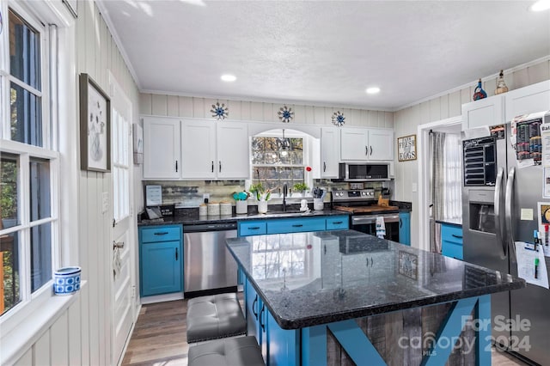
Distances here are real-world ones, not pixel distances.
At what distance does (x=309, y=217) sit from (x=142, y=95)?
2.62 meters

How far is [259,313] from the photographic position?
5.35 feet

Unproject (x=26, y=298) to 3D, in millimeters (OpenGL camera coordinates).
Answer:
(-893, -415, -1062)

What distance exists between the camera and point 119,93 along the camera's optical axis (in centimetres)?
243

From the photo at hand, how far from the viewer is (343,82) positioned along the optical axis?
3.43 meters

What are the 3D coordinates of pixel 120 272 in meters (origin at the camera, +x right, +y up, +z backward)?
(-1.25, -0.73, -2.40)

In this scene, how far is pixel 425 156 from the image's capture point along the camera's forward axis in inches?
163

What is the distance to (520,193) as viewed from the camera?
7.22ft

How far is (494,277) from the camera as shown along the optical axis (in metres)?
1.31

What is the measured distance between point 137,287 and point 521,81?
442 cm

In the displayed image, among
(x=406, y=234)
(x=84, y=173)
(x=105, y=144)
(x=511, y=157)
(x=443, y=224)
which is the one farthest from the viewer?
(x=406, y=234)

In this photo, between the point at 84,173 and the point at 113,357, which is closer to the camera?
the point at 84,173

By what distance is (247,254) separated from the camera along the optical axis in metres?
1.77

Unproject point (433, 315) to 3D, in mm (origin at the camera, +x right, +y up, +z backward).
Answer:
(693, -581, -1293)

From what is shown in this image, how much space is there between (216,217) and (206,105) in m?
1.50

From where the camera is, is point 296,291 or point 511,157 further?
point 511,157

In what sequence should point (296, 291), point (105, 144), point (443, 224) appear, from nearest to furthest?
point (296, 291), point (105, 144), point (443, 224)

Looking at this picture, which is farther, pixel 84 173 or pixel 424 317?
pixel 84 173

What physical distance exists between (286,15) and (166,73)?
5.31 ft

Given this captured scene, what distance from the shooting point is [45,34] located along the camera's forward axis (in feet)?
4.19

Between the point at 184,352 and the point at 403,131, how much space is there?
4077mm

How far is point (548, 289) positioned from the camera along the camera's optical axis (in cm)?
205

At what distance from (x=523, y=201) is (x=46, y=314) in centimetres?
290
